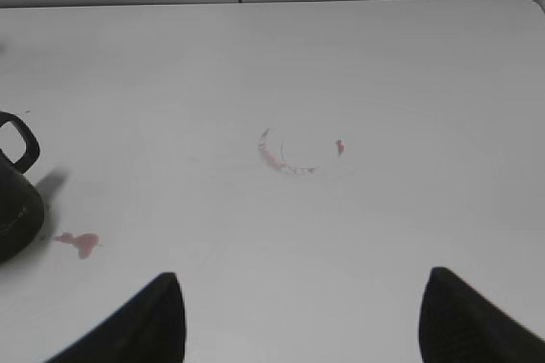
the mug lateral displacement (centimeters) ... left: 21.7
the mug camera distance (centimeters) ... 37.3
